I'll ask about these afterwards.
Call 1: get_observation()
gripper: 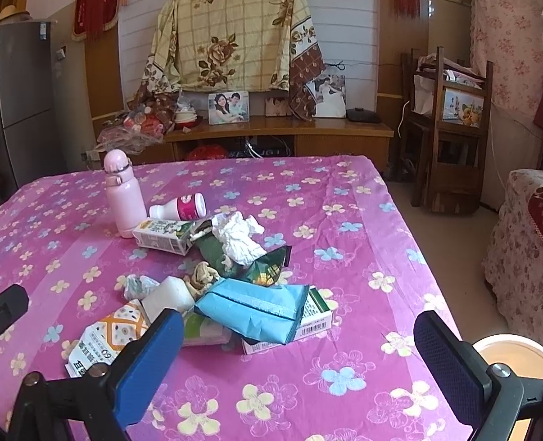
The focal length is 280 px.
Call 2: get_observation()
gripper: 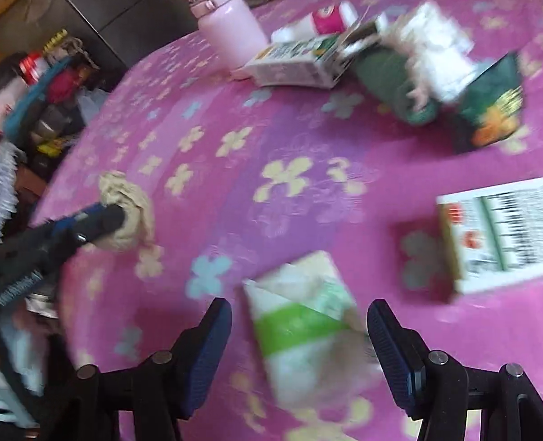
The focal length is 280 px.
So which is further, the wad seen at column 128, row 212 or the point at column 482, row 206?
wad seen at column 128, row 212

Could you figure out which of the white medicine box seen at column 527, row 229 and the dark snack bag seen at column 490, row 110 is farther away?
dark snack bag

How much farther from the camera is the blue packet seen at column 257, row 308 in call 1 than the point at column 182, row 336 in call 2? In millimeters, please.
175

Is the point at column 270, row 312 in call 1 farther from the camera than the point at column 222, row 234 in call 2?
yes

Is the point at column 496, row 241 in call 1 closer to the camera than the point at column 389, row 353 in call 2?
no

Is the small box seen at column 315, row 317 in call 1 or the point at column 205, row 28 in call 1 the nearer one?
small box seen at column 315, row 317 in call 1

